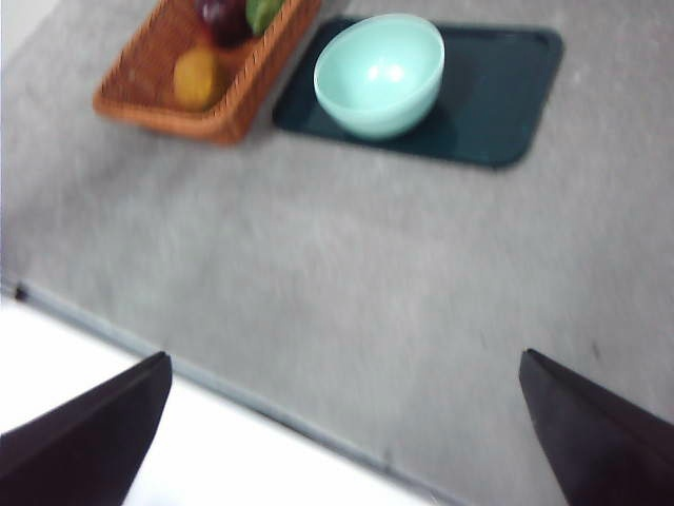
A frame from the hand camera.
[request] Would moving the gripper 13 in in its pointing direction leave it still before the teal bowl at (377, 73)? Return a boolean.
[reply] True
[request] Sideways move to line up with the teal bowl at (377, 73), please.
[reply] About 3.2 cm to the right, I think.
